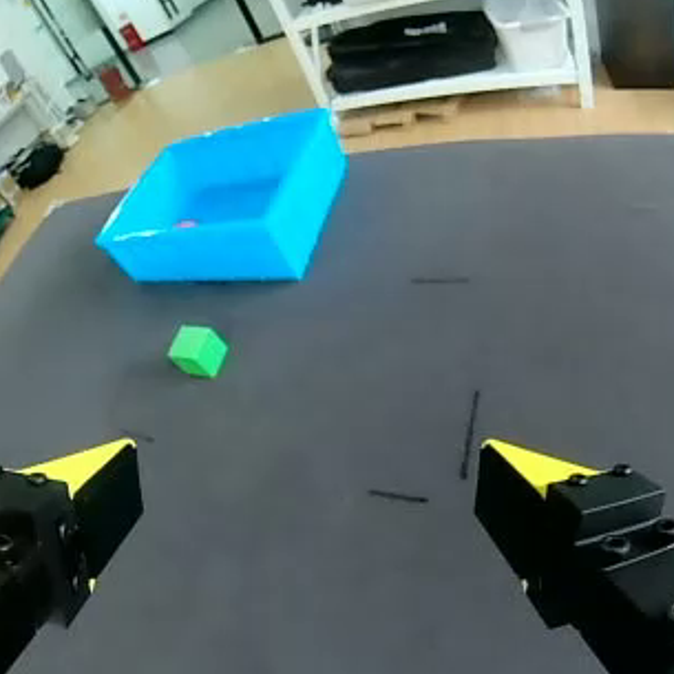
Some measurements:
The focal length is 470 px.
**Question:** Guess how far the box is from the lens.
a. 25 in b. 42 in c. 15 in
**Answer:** c

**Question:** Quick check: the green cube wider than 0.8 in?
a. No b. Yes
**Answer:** b

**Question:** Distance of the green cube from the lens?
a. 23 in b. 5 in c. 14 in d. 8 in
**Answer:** c

